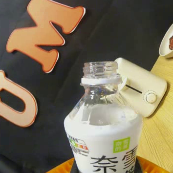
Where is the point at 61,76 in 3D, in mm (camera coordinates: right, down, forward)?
(-111, -48, 700)

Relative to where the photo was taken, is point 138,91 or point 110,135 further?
point 138,91

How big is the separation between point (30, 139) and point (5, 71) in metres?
0.43

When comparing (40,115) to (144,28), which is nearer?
(144,28)

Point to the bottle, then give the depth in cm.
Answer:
(105,140), 9.2 cm

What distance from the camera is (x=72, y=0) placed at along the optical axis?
631 millimetres

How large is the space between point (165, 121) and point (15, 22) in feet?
2.64

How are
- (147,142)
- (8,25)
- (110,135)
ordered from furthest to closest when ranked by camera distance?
(8,25) > (147,142) > (110,135)

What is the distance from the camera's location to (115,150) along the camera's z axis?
0.10 m

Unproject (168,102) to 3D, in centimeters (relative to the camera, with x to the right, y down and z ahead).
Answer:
(18.9, 4.1, 33.4)

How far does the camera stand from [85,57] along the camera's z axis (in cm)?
66.6

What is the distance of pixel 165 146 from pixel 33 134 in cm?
70.3

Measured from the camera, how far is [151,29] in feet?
1.97

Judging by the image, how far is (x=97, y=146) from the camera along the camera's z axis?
94 millimetres

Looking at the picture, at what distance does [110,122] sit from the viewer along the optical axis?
0.09 m

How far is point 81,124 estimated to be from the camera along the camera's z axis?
9.8 centimetres

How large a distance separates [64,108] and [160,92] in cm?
47.6

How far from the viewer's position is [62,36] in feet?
2.18
